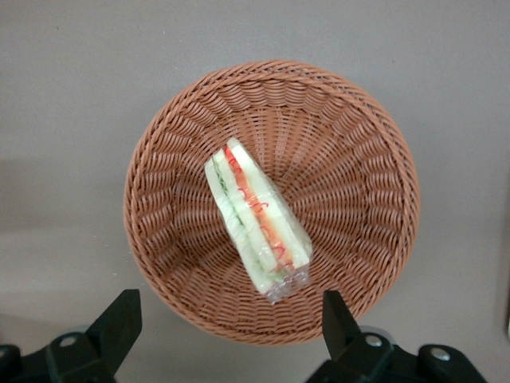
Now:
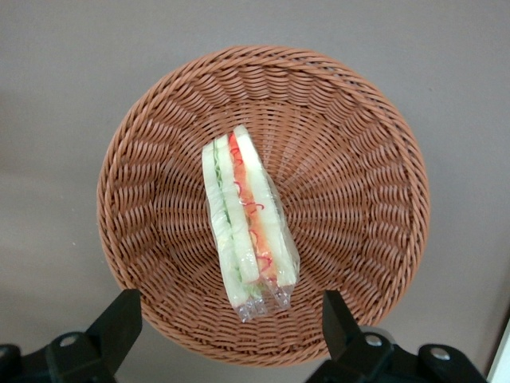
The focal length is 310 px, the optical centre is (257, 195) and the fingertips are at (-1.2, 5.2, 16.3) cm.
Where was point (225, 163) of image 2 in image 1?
[226, 174]
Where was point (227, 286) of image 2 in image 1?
[253, 277]
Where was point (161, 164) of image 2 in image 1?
[172, 188]
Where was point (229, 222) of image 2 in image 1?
[242, 224]
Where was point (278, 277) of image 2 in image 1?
[294, 261]
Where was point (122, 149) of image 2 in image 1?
[137, 184]
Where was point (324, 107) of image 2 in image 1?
[301, 102]
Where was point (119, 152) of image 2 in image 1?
[135, 186]
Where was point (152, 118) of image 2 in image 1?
[155, 151]
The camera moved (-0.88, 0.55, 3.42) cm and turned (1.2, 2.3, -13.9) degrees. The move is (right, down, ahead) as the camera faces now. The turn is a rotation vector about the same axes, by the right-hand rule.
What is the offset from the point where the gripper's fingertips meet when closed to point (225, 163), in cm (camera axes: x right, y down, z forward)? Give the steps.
Match in image 1: (226, 174)
Lens distortion: small
With the camera's turn undone = (226, 174) rotated by (-1.2, -2.3, 13.9) degrees = (219, 172)
Disparity in y = 172 − 163 = 9 px, too small to triangulate
Depth ≈ 25.9 cm
Right of the camera = (x − centre x) × depth / focal length = (225 − 257) × 25.9 / 310 = -2.7 cm
Down from the camera = (y − centre y) × depth / focal length = (163 − 195) × 25.9 / 310 = -2.7 cm
From the fingertips = (right, down, depth) − fingertips = (-2.7, -2.7, 25.9) − (-1.2, 5.2, 16.3) = (-1.5, -7.9, 9.6) cm
Is that point where the fingertips would close? no
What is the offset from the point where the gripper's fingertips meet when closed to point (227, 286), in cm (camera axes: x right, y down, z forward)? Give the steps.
Match in image 1: (253, 277)
Lens distortion: small
With the camera's turn undone = (253, 277) rotated by (-1.2, -2.3, 13.9) degrees = (220, 279)
Disparity in x = 220 − 227 = -7 px, too small to triangulate
Depth ≈ 21.0 cm
Right of the camera = (x − centre x) × depth / focal length = (227 − 257) × 21.0 / 310 = -2.0 cm
Down from the camera = (y − centre y) × depth / focal length = (286 − 195) × 21.0 / 310 = 6.2 cm
From the fingertips = (right, down, depth) − fingertips = (-2.0, 6.2, 21.0) − (-1.2, 5.2, 16.3) = (-0.8, 1.0, 4.7) cm
Is that point where the fingertips would close? no
